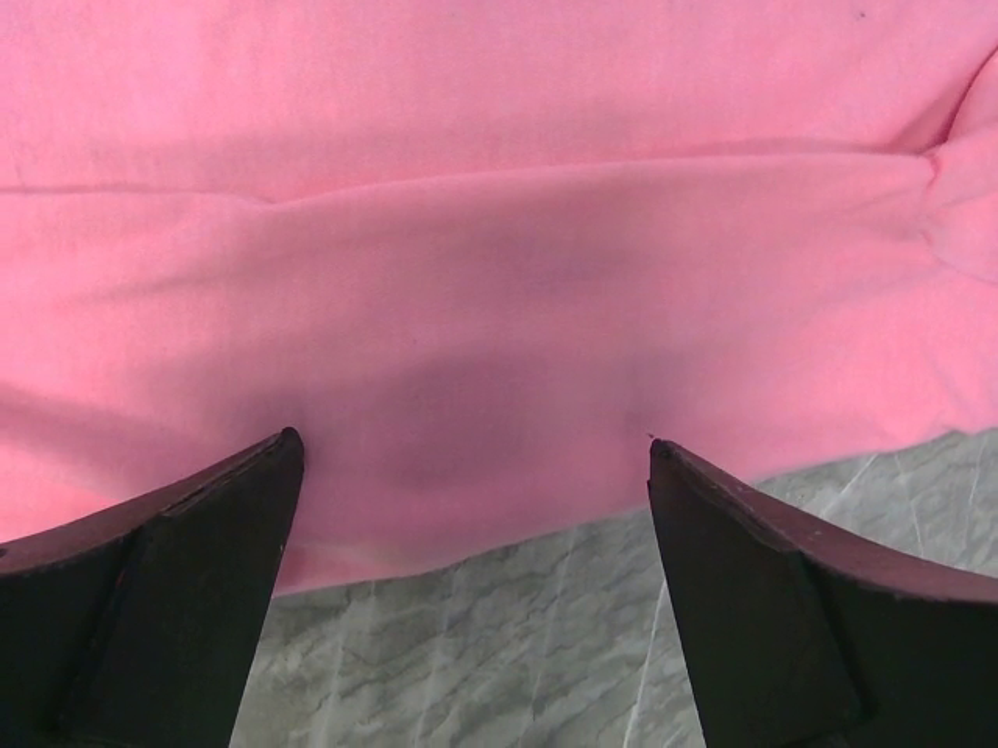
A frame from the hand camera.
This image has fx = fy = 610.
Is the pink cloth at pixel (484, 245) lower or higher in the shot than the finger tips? Higher.
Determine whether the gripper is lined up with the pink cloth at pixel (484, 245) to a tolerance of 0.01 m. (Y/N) N.
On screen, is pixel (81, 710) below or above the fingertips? Below.
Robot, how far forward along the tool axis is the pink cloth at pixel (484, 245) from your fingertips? About 1.9 in.
